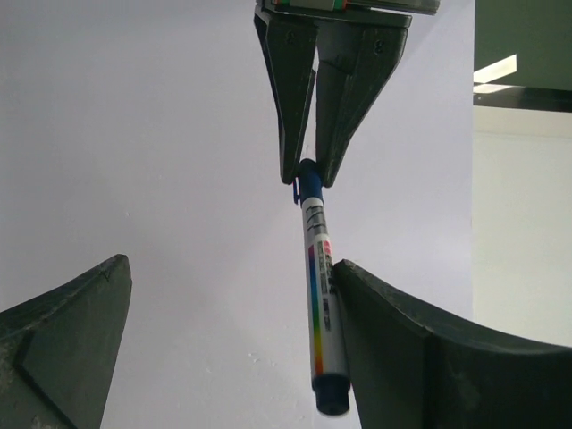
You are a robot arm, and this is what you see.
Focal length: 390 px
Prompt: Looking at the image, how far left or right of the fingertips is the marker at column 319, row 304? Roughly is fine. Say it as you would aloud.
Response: right by three centimetres

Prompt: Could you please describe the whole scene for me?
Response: A gripper at the top of the view holds one end of a marker, which has a rainbow strip along its barrel. Two larger gripper fingers reach in from the bottom left and bottom right, with the marker overlapping the edge of the right one. A broad, plain surface fills most of the background.

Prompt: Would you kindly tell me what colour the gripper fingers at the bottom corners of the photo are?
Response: The gripper fingers at the bottom corners are very dark grey, close to black.

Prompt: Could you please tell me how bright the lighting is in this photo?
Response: Fairly dim, but clear enough

